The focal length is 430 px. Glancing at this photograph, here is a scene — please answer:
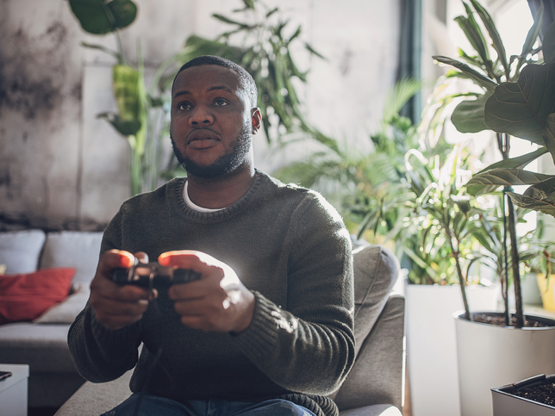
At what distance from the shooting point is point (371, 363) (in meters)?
1.16

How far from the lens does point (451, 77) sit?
139 centimetres

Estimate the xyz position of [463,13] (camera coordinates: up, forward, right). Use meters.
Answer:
(1.33, 2.96, 1.27)

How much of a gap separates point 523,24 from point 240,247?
232cm

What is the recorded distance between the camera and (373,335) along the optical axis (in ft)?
3.91

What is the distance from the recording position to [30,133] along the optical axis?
3.13 metres

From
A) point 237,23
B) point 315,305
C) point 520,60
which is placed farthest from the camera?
point 237,23

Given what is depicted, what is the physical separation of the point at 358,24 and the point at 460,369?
2.78m

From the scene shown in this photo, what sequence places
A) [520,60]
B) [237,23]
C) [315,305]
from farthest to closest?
[237,23]
[520,60]
[315,305]

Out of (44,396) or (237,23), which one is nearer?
(44,396)

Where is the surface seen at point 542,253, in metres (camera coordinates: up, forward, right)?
(-0.16, 1.50, 0.91)

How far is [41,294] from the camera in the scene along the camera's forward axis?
225 centimetres

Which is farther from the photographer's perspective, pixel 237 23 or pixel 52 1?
pixel 52 1

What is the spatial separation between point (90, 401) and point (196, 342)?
0.44m

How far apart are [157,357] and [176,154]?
0.47 meters

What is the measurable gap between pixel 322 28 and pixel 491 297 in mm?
2372

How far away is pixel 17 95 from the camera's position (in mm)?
3122

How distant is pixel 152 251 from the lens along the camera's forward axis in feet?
3.33

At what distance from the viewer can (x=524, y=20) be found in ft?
7.90

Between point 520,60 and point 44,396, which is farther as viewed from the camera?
point 44,396

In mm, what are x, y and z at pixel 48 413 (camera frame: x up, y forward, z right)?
(-939, 1926, -1043)

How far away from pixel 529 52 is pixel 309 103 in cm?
230

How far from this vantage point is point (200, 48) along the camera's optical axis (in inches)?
99.4
